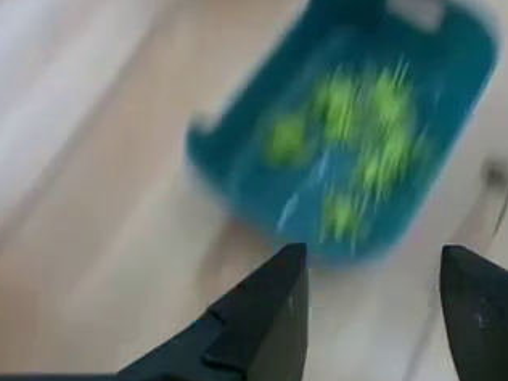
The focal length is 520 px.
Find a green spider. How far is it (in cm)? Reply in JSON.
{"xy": [344, 209], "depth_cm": 27.3}
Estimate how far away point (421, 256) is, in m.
0.277
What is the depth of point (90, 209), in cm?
26.5
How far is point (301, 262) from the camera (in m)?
0.095
